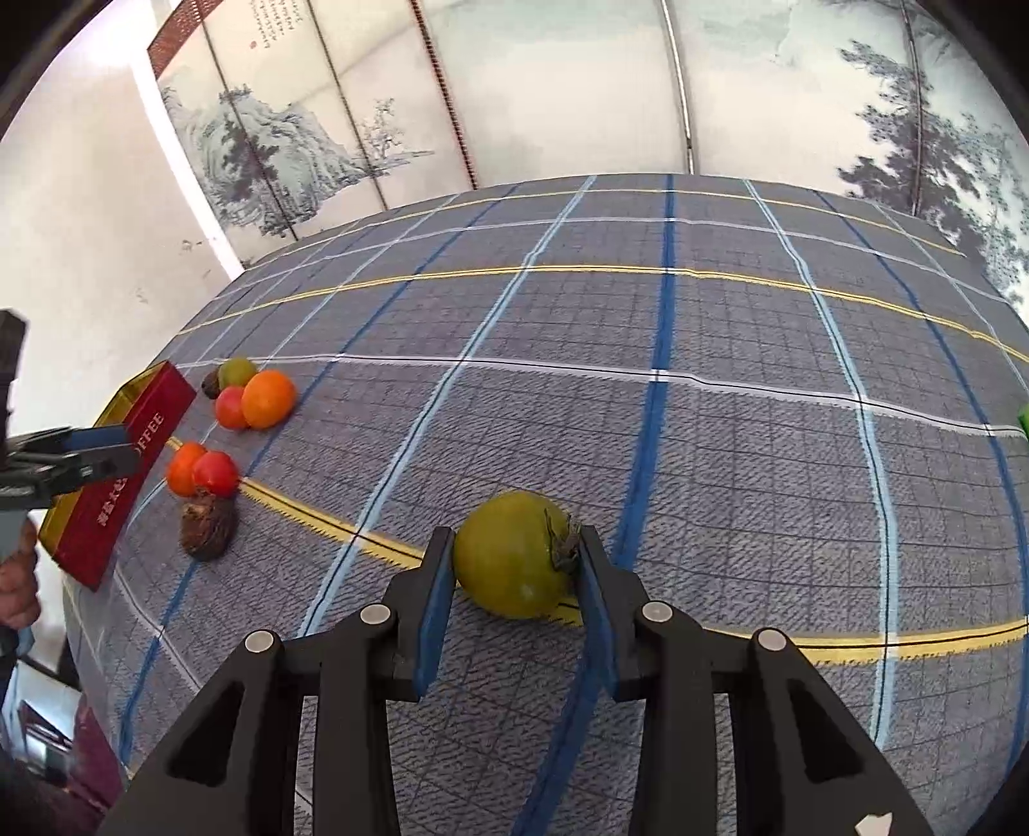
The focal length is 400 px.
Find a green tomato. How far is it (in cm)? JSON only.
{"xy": [514, 553], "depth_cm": 10.2}
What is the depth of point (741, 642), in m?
0.07
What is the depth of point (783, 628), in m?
0.09
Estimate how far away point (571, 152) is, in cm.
67.2
